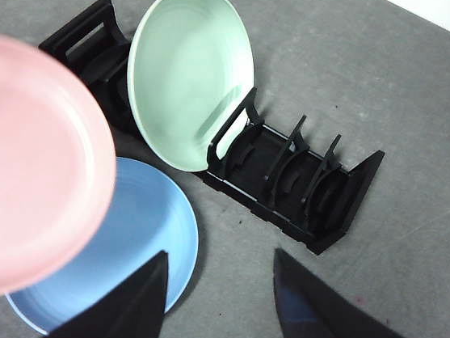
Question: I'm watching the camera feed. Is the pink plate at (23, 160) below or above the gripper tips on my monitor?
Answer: above

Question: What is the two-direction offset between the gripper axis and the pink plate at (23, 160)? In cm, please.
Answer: 16.6 cm left and 2.9 cm down

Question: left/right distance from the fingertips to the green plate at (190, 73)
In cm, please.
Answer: 3.4 cm left

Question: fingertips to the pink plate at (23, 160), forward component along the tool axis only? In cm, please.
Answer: 18.9 cm

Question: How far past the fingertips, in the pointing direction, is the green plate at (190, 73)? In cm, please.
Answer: 33.3 cm

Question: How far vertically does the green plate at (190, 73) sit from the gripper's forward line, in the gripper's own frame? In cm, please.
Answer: 2.8 cm up

